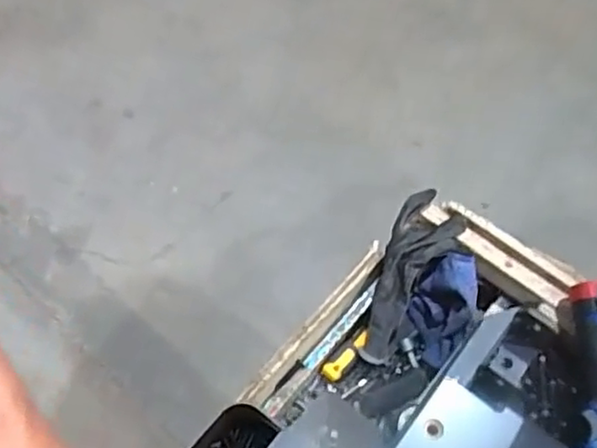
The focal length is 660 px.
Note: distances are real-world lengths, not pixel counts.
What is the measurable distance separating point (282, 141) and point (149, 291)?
50.6 cm

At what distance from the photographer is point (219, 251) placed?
1.468 m

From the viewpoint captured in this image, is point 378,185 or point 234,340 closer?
point 234,340

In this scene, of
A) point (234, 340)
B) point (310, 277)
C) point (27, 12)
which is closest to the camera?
point (234, 340)

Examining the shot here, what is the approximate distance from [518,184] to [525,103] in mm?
244

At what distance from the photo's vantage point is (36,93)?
1.576 meters

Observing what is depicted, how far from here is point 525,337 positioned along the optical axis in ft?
2.156

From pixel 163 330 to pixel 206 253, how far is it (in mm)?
242

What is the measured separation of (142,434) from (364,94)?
3.151 feet

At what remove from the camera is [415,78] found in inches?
65.95

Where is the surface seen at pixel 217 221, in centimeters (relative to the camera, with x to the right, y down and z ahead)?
(-18.2, -0.7, 148.1)

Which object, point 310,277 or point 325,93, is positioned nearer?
point 310,277

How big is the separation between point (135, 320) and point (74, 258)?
194mm

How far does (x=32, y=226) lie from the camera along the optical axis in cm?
138.3

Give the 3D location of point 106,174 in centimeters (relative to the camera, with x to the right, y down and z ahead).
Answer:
(-43.9, -11.2, 150.2)

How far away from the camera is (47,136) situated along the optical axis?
1532 mm

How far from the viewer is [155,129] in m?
1.534

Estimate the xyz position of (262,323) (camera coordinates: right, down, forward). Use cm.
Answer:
(-7.8, 21.6, 142.7)

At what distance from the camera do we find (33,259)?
1.335 m

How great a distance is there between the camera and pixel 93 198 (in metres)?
1.488

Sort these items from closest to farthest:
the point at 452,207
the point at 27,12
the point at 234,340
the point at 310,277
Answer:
the point at 452,207, the point at 234,340, the point at 310,277, the point at 27,12

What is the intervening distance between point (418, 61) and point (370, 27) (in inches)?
6.38

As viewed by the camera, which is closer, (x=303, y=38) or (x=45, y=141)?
(x=45, y=141)
